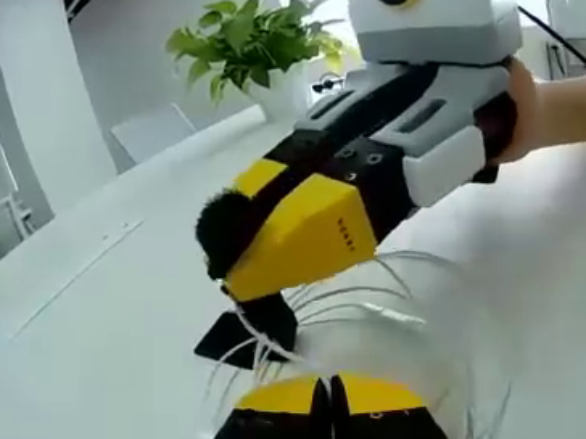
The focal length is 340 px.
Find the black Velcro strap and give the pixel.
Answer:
(248,333)

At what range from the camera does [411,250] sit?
202 millimetres

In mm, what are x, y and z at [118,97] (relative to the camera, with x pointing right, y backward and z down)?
(-1823, -3016, -1244)

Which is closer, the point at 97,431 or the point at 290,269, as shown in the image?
the point at 290,269

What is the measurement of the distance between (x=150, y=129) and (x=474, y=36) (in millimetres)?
1423

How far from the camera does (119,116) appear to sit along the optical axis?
3131 millimetres

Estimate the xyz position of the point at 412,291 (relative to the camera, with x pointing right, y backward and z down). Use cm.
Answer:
(6.3, -16.9, 3.9)

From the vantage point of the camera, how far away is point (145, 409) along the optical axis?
5.72 inches

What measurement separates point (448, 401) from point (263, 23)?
2.727ft

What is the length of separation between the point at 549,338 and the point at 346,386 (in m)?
0.09

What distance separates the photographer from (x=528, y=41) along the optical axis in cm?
147.7

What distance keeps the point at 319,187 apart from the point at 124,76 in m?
3.51

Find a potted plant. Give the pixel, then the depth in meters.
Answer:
(258, 47), 0.705 meters

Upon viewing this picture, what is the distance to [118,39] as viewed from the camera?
2.67 metres

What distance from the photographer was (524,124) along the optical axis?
0.15 m

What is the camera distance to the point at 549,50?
1405 mm

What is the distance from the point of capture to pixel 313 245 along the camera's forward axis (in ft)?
0.35

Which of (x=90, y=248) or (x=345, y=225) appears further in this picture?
(x=90, y=248)

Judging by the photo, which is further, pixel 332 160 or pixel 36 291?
pixel 36 291
